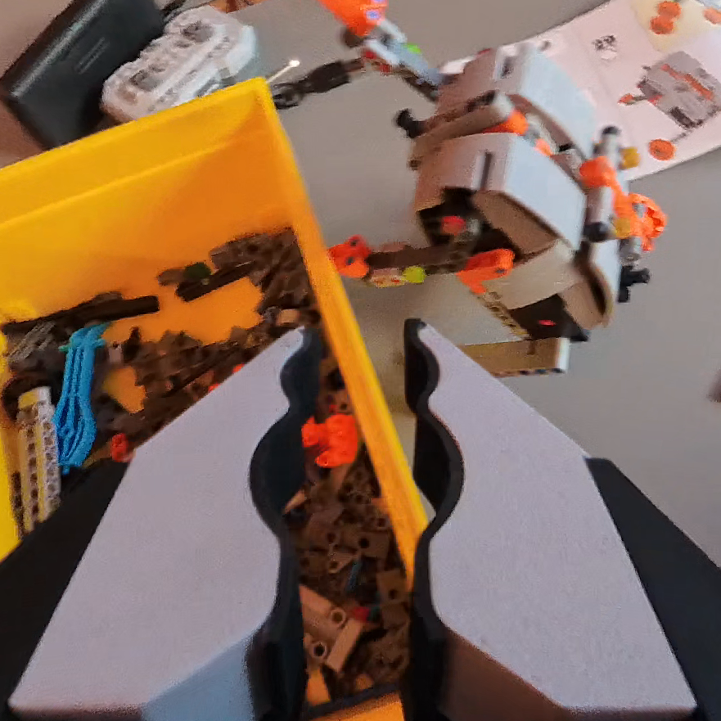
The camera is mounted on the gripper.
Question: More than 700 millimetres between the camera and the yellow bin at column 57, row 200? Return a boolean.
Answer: false

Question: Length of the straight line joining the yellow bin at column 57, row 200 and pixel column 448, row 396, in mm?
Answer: 302

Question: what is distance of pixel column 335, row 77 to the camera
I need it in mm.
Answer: 447

